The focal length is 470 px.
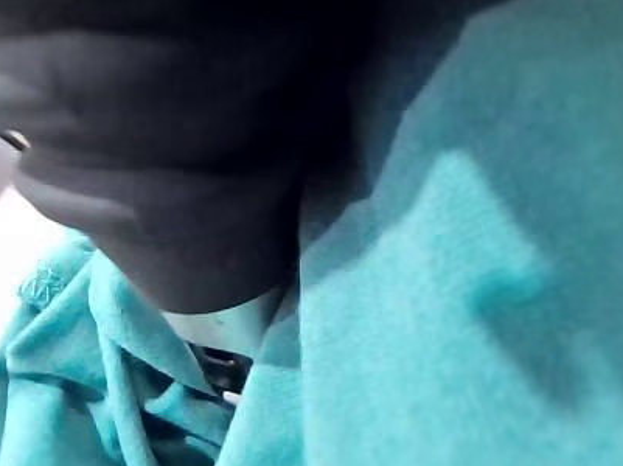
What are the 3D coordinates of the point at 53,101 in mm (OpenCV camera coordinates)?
(-34, -18, 67)

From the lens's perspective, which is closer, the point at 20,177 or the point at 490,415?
the point at 490,415

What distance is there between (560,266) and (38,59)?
0.243ft

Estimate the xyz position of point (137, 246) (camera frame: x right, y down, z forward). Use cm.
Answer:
(-2.7, 0.2, 7.8)

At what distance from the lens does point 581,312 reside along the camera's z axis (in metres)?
0.06

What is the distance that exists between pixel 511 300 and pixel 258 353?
0.135ft

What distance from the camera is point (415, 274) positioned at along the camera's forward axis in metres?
0.07

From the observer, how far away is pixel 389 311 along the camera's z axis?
0.07 meters

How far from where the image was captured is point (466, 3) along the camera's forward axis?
2.91 inches

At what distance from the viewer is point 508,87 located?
0.226ft

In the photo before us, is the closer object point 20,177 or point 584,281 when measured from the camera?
point 584,281

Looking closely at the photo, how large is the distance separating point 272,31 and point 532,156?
4.1 centimetres

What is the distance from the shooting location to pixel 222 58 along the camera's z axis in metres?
0.06

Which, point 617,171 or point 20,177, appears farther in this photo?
point 20,177

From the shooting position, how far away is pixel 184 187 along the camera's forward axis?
7.3 cm

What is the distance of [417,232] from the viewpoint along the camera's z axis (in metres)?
0.07

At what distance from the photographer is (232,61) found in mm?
65

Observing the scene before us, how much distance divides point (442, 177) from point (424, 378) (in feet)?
0.10

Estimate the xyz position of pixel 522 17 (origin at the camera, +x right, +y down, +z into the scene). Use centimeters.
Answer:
(3.3, -3.4, 7.0)
